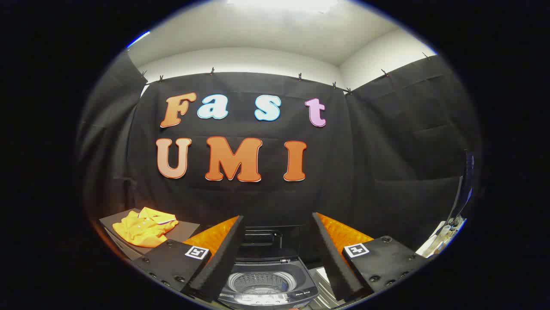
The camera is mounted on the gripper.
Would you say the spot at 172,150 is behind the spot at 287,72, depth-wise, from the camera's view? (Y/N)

N

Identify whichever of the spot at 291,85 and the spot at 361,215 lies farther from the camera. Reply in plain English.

The spot at 291,85 is the more distant one.

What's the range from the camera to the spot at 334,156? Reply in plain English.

Maybe 46.3in.

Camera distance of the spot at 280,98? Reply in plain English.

Its depth is about 44.5in.

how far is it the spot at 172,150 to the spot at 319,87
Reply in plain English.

Looks like 61.4in.

